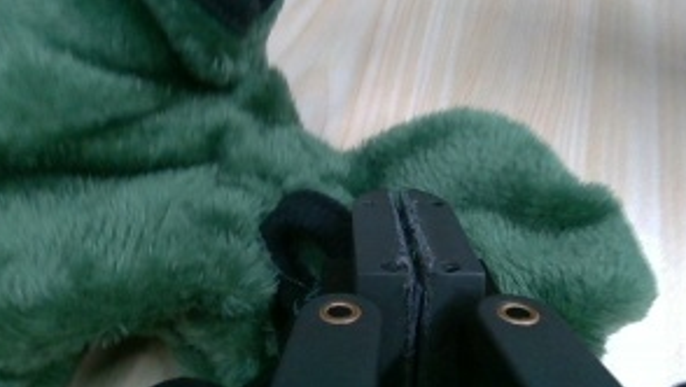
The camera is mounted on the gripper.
Can you tell how far the green fleece at column 68, row 201 is from the camera?
[A] 5.6 cm
[B] 11.4 cm
Answer: B
The point at column 309, row 248 — depth?
[A] 2.6 cm
[B] 10.5 cm
[C] 4.1 cm
[D] 6.6 cm
Answer: B
Depth estimate for the point at column 190, row 353, please.
[A] 5.7 cm
[B] 20.7 cm
[C] 10.8 cm
[D] 39.6 cm
Answer: C
